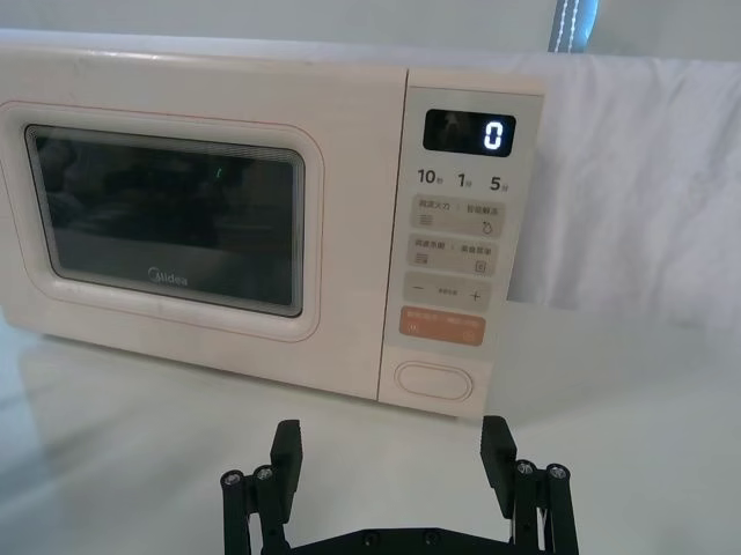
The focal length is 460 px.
Okay, and how long is the wide cream pill-shaped button, in cm? Answer: 5.6 cm
